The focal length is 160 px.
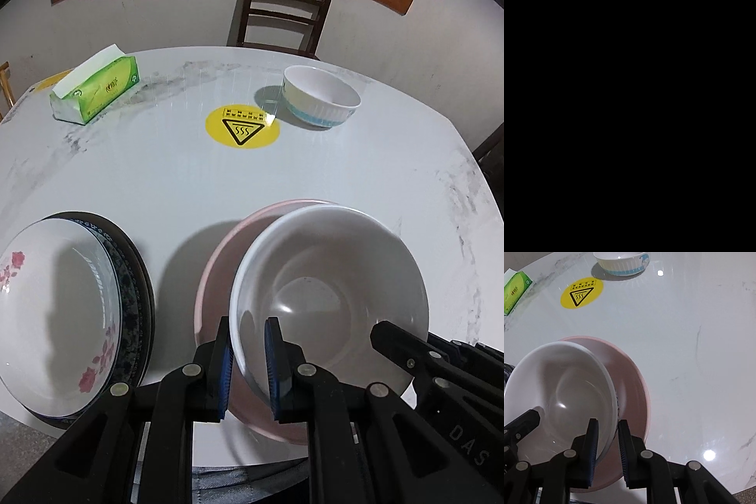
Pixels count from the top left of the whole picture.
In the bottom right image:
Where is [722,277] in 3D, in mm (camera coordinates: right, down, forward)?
(211, -216, 249)

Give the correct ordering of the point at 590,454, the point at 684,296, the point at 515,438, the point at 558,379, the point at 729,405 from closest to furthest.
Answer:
the point at 590,454
the point at 515,438
the point at 558,379
the point at 729,405
the point at 684,296

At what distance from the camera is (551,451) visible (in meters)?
0.139

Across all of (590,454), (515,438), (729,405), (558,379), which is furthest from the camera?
(729,405)

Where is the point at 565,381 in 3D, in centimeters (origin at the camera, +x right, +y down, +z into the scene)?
(-6.8, 0.3, 15.8)

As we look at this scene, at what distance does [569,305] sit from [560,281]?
115 mm

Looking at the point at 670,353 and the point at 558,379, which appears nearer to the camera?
the point at 558,379

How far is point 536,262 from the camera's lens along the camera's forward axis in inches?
15.73

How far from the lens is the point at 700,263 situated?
269 mm

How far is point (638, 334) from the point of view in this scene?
234mm

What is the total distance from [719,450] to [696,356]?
13.3 centimetres

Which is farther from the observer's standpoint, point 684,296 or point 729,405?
point 684,296

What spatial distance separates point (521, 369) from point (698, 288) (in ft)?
1.025

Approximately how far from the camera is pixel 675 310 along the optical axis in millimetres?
237

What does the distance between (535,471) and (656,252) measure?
0.447 meters

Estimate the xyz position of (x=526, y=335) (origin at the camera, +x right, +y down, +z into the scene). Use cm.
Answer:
(-21.8, -9.5, 27.7)

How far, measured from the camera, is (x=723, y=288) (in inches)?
9.44

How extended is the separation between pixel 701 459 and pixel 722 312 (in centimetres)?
23.3

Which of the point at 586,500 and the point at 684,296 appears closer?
the point at 586,500

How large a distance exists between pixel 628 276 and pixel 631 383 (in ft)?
0.856

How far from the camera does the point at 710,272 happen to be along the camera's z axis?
25.6 centimetres

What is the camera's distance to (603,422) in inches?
5.84

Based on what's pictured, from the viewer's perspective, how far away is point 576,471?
64 mm
